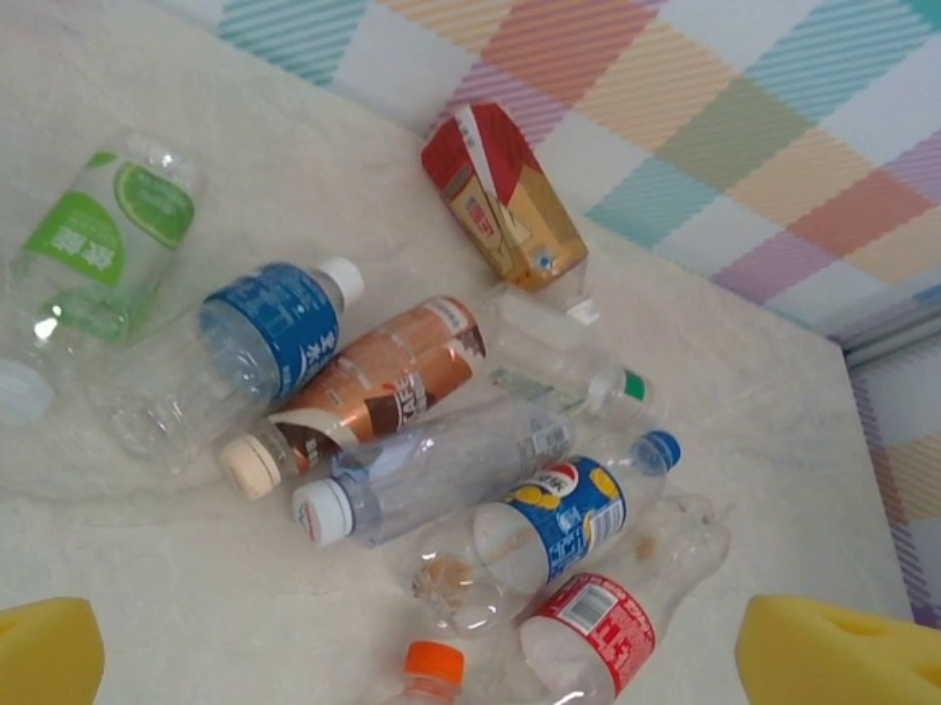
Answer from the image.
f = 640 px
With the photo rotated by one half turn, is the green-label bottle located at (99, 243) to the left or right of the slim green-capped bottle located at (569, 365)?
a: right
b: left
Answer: a
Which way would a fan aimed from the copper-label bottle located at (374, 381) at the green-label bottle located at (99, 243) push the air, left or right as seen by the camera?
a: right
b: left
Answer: b
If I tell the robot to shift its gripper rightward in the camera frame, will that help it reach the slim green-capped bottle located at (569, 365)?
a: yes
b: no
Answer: a
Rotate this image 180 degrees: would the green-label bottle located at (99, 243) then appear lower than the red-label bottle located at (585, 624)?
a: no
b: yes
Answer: b
